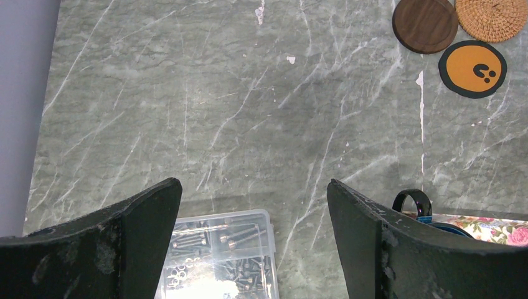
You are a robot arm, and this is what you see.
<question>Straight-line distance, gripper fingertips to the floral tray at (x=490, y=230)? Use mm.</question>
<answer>around 362 millimetres</answer>
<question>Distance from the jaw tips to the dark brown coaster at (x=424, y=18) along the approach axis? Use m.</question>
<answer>around 0.296 metres</answer>
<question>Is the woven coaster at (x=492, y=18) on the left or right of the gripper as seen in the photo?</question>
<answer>right</answer>
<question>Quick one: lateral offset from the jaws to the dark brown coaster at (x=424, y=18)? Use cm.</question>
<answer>right: 22.6 centimetres</answer>
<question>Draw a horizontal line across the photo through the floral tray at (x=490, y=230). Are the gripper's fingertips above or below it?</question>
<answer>above</answer>
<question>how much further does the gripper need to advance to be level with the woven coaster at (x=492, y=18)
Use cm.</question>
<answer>around 29.8 centimetres</answer>
